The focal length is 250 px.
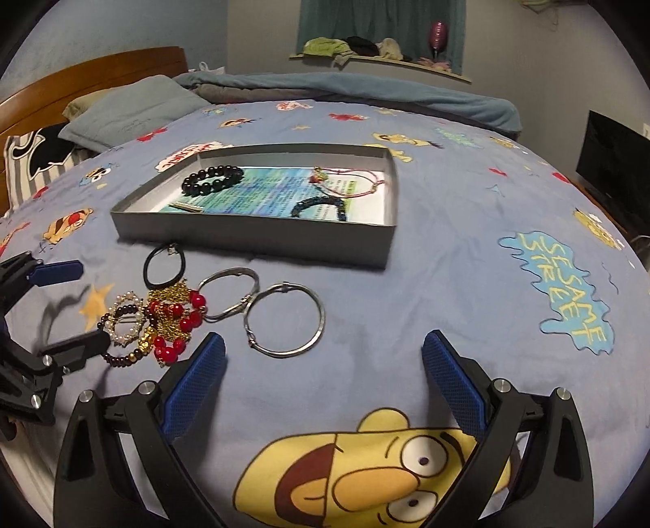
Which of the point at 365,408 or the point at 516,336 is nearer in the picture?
the point at 365,408

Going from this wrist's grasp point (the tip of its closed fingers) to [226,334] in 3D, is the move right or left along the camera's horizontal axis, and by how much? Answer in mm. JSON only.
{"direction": "left", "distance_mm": 55}

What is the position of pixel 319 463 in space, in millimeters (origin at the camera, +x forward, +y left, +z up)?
(84, 1, -86)

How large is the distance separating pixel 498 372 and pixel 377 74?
2347mm

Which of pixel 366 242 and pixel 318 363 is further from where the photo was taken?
pixel 366 242

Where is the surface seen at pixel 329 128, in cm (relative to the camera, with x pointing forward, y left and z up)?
(53.2, -1.9, 32.7)

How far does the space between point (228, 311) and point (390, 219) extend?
5.12 inches

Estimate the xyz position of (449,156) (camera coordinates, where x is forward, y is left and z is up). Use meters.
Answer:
(0.408, -0.249, 0.214)

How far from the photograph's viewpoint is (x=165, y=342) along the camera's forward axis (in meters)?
0.124

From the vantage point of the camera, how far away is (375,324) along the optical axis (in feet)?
0.442

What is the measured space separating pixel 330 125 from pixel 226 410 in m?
0.629

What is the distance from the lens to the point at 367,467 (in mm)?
81

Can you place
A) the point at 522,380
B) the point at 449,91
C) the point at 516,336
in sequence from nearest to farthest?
the point at 522,380
the point at 516,336
the point at 449,91

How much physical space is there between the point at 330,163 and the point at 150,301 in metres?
0.265

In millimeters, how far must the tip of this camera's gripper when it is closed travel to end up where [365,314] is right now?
28

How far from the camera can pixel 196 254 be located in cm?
18.6

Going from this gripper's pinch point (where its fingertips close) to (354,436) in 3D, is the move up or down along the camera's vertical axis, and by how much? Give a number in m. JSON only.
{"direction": "down", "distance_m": 0.041}

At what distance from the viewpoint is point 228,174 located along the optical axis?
12.73 inches

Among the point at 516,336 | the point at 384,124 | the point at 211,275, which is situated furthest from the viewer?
the point at 384,124

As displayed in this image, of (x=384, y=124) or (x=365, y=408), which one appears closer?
(x=365, y=408)

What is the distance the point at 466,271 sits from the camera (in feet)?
0.555

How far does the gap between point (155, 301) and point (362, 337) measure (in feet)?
0.437

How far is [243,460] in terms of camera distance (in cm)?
8.3

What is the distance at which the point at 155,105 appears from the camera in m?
0.735

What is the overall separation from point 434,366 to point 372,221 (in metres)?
0.142

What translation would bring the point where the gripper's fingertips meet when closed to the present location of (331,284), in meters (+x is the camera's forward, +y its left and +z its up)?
(0.030, -0.005, 0.025)

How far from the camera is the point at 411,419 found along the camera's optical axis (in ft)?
0.315
